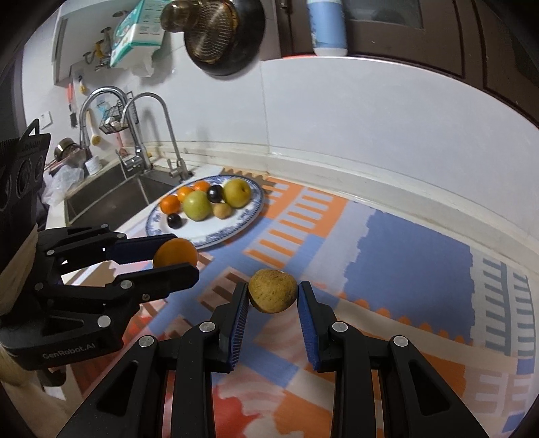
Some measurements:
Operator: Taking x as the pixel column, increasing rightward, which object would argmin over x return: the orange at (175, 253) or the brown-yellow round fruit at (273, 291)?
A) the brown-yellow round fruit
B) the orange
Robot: B
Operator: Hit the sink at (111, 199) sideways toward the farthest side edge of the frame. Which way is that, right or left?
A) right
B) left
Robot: A
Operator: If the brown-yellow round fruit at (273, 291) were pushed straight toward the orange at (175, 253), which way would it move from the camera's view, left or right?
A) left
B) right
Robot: A
